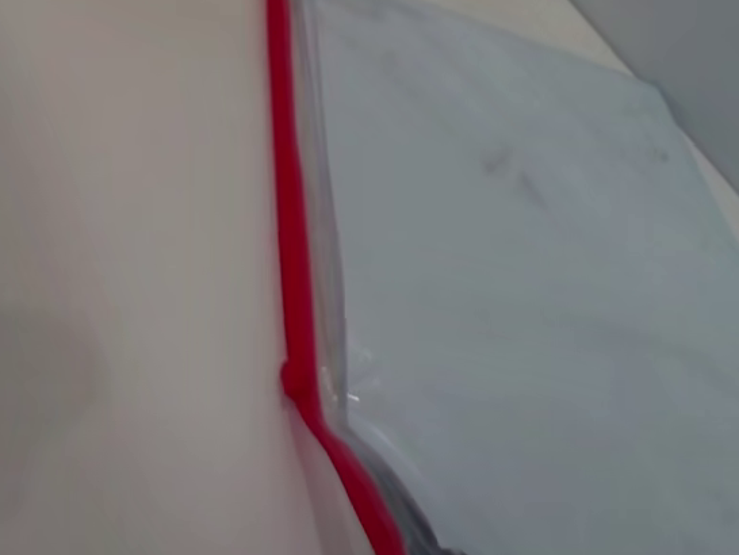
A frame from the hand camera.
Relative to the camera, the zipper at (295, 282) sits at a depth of 27 cm.
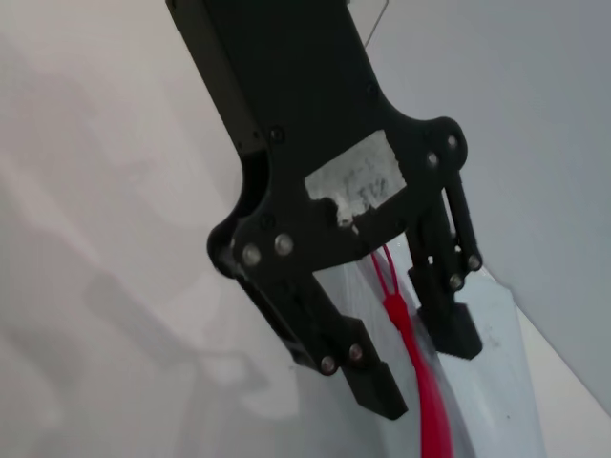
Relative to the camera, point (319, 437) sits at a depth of 30 cm.
